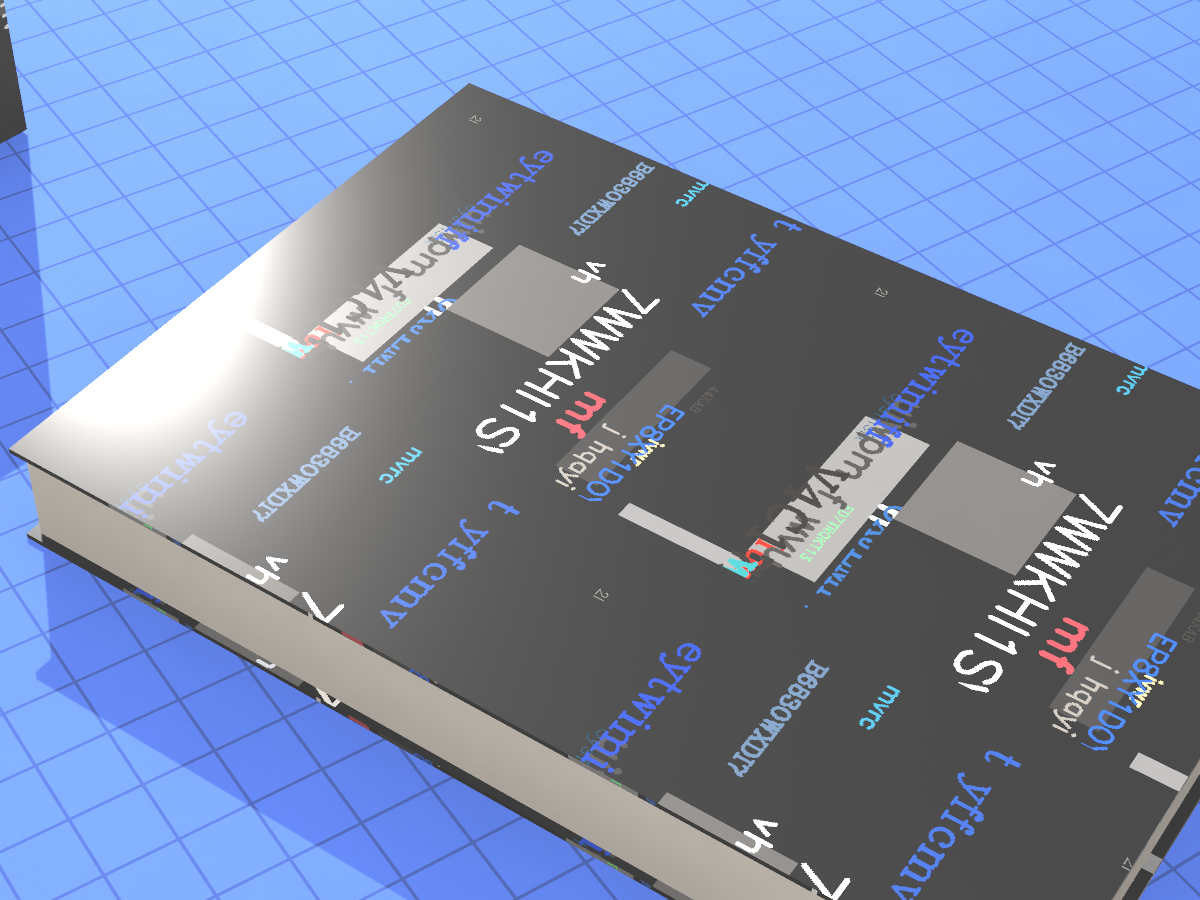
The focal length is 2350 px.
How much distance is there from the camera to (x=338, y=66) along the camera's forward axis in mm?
509

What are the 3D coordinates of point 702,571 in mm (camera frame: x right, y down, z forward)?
(16, 19, 373)

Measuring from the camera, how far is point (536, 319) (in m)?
0.417

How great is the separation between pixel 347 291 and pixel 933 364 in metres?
0.105

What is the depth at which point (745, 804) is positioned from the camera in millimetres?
340

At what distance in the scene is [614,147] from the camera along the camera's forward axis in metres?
0.454

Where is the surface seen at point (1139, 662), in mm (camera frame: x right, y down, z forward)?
(83, 33, 362)

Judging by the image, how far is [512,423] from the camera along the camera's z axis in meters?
0.397

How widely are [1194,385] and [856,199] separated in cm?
8.1

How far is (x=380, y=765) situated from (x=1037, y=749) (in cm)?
10.2

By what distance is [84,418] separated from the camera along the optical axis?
39.6 cm

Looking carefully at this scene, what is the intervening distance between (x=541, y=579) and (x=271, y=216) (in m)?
0.132

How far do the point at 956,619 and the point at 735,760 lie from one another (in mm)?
46

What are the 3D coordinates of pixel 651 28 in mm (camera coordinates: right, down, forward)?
(11, -94, 522)

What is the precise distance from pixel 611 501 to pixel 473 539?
0.079 ft

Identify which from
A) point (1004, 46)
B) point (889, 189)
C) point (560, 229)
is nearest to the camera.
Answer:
point (560, 229)

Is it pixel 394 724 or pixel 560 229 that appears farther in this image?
pixel 560 229

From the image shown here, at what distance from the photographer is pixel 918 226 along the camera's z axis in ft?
1.551

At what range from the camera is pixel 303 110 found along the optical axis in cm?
49.7

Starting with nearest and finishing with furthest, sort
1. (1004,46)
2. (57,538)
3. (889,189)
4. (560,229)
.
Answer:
(57,538) < (560,229) < (889,189) < (1004,46)

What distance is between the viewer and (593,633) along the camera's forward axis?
1.192 ft

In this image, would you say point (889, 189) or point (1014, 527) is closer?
point (1014, 527)

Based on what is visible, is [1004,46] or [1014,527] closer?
[1014,527]
